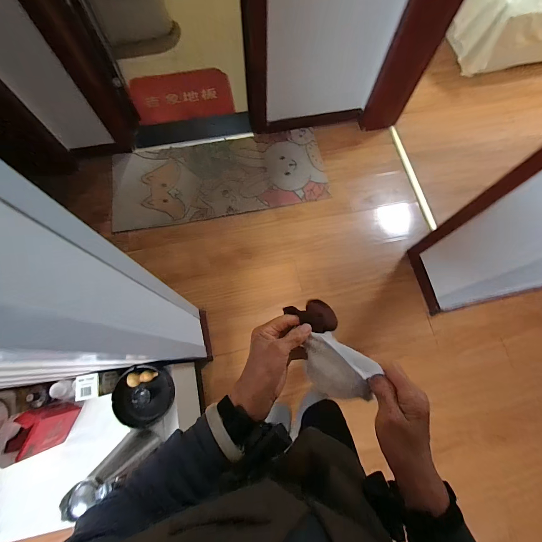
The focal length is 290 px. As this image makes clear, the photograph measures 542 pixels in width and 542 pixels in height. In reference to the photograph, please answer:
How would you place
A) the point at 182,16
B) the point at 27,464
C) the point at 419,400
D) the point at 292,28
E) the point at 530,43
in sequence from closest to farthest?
the point at 419,400 → the point at 27,464 → the point at 292,28 → the point at 530,43 → the point at 182,16

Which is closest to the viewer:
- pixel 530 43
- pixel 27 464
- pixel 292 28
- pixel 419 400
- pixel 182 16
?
pixel 419 400

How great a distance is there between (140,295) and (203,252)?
498 mm

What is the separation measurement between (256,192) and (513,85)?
172.1 centimetres

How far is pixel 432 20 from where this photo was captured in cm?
113.0

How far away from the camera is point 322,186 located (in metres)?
1.635

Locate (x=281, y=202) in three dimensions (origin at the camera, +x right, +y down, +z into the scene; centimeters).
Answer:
(5.9, -39.2, 161.6)

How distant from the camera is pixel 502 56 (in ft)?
4.968

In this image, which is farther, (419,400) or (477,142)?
(477,142)

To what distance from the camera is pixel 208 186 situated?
1.641m

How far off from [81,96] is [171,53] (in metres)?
1.137

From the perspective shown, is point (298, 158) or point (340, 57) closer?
point (340, 57)

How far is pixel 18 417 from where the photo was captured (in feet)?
2.447

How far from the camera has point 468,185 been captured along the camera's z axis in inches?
63.20

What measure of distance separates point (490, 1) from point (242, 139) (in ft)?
4.592

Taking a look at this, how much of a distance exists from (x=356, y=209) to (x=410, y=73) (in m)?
0.677

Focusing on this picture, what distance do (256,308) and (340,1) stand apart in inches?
53.65

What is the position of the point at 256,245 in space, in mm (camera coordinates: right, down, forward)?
(-77, -142, 1552)

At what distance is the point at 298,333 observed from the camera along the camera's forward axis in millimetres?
431

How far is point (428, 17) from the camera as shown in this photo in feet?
3.693

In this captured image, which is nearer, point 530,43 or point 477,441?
point 477,441

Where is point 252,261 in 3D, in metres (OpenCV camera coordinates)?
(-0.096, -0.050, 1.510)

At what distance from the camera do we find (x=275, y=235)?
1.571 m
